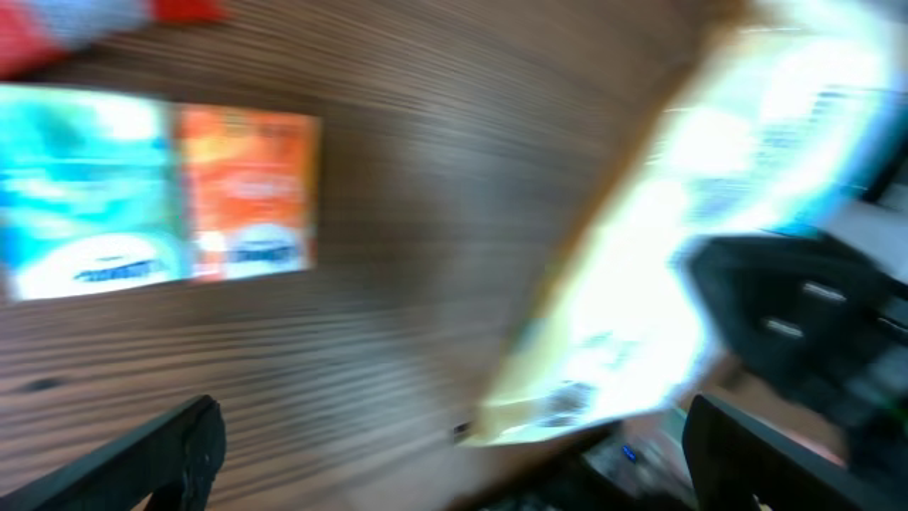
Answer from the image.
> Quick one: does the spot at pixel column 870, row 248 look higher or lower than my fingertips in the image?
higher
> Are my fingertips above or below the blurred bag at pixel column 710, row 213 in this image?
below
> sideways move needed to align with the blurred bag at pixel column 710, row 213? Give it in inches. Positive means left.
-3.7
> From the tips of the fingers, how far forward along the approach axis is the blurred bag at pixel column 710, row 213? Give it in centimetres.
8.7
